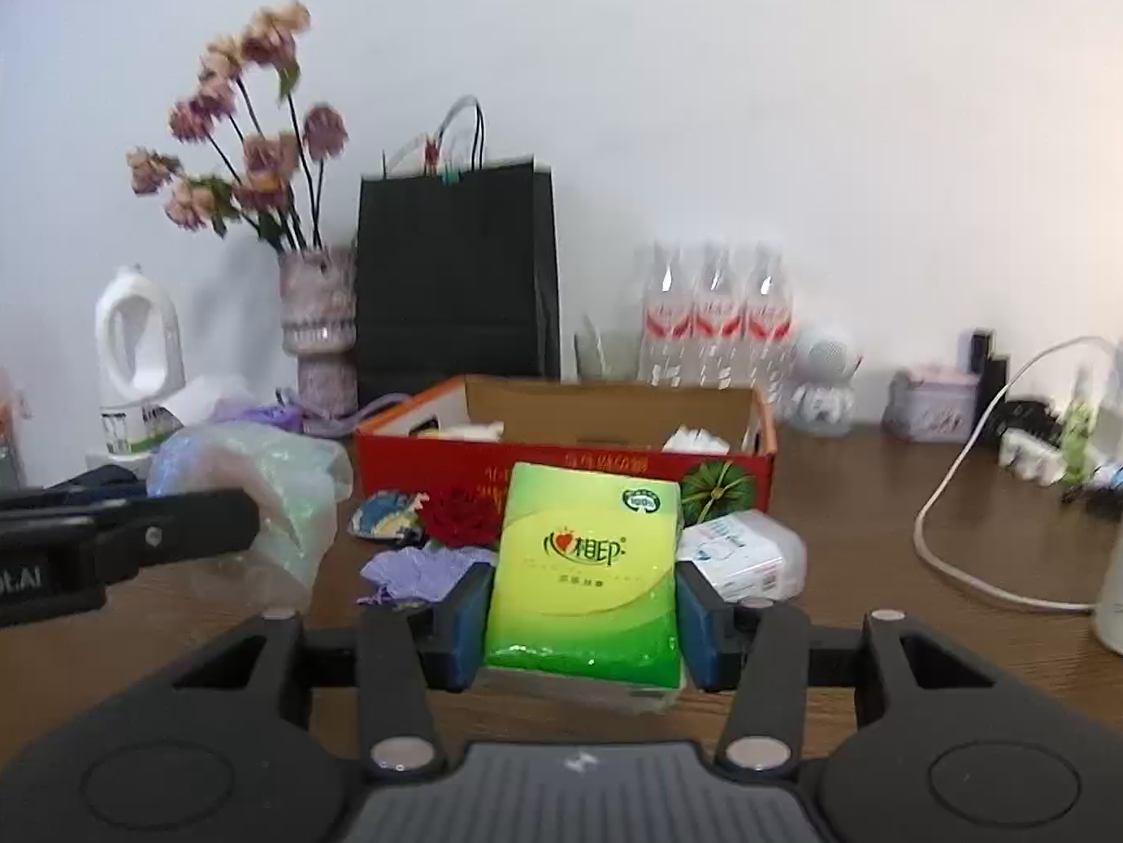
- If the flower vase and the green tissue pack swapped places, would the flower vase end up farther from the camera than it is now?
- no
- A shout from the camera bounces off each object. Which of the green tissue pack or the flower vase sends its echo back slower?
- the flower vase
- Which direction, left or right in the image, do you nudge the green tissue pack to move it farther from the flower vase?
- right
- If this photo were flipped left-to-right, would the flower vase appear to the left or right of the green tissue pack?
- right
